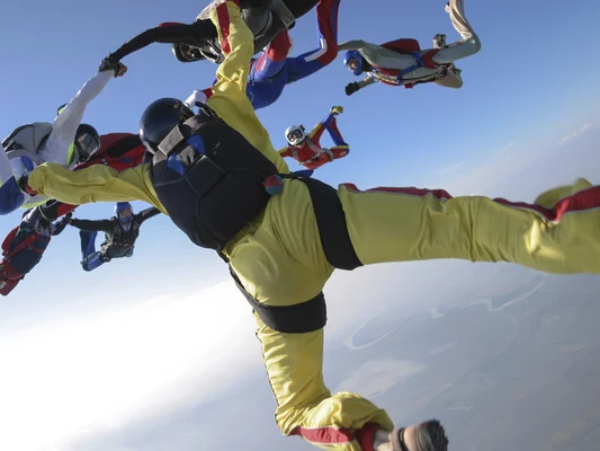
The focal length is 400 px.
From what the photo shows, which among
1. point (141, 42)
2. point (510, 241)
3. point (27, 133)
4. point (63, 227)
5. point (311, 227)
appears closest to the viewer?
point (510, 241)

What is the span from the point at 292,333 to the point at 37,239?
6.20 m

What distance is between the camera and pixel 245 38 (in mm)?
3261

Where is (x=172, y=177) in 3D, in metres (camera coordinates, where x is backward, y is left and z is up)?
(-2.84, 0.91, 0.34)

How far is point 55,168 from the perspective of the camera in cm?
314

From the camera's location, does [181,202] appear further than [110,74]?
No

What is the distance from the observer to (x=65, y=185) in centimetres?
304

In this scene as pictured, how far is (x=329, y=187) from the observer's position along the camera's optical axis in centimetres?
254

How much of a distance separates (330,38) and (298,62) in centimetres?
50

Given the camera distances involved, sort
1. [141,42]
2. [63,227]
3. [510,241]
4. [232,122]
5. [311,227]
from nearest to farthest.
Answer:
[510,241], [311,227], [232,122], [141,42], [63,227]

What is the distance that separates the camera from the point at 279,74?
5345mm

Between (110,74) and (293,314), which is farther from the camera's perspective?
(110,74)

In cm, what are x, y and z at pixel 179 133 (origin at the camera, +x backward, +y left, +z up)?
(-288, 87, 66)

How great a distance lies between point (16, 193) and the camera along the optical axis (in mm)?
3509

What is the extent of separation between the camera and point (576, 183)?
1.76 m

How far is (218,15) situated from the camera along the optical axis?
3.40 meters

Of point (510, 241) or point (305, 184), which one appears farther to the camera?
point (305, 184)

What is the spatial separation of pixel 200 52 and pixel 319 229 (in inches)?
124

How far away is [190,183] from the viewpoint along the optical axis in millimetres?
2756

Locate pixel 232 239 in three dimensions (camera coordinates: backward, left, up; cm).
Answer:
(-283, 48, -10)

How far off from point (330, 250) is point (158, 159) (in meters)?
1.51

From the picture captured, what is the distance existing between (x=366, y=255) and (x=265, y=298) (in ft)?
2.52

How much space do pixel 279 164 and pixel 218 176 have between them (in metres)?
0.79
